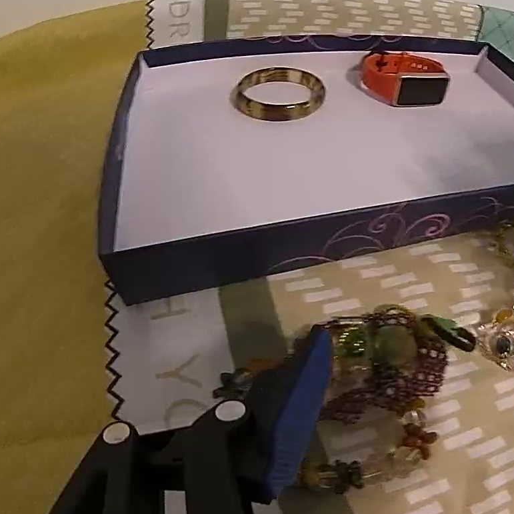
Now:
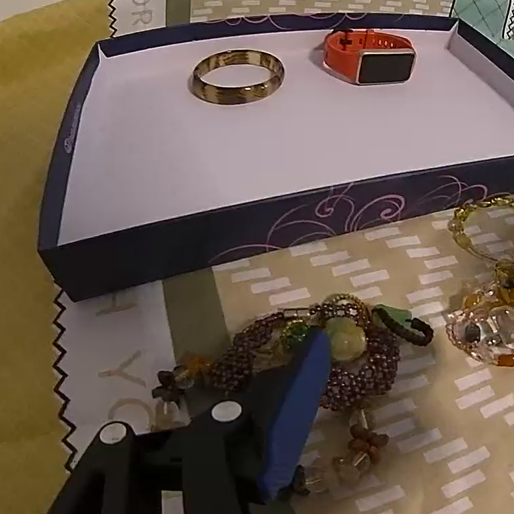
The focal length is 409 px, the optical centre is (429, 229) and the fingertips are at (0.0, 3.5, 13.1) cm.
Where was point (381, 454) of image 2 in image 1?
[431, 451]
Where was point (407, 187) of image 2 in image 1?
[451, 207]
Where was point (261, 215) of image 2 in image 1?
[320, 230]
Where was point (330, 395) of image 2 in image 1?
[385, 396]
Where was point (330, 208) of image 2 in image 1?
[383, 224]
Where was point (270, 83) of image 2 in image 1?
[312, 101]
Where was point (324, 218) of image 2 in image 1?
[376, 234]
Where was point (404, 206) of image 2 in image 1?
[448, 224]
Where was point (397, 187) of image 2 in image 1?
[443, 207]
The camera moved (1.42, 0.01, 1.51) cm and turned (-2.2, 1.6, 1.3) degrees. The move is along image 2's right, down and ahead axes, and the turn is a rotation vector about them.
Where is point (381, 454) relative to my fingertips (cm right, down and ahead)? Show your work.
Same point in image 1: (431, 451)
Lens distortion: too large to triangulate
Depth ≈ 12.1 cm
Right of the camera ≈ -1.6 cm
Down from the camera ≈ 7.5 cm
From the fingertips = (right, down, depth) - fingertips = (-1.6, 7.5, 12.1) - (0.0, 3.5, 13.1) = (-1.6, 4.0, -1.0) cm
Would the fingertips close on that exact spot? no
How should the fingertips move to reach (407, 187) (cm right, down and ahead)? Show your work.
Same point in image 1: (451, 207)
Lens distortion: small
Without the rotation = (451, 207) rotated by (2.2, -1.6, -1.3) degrees = (439, 191)
Parallax in x = 439 - 407 = 32 px
Pixels from centre = 439 - 429 = 10 px
Depth = (focal length · move right - pixels from centre · move ahead) / parallax = (409 · 1.42 - 10 · 1.51) / 32 = (580.78 - 15.1) / 32 = 565.68 / 32 = 17.7 cm
Right of the camera = (x - centre x) · depth / focal length = (407 - 429) · 17.7 / 409 = -1.0 cm
Down from the camera = (y - centre y) · depth / focal length = (187 - 229) · 17.7 / 409 = -1.8 cm
From the fingertips = (right, down, depth) - fingertips = (-1.0, -1.8, 17.7) - (0.0, 3.5, 13.1) = (-1.0, -5.3, 4.6) cm
Would the fingertips close on that exact spot? no
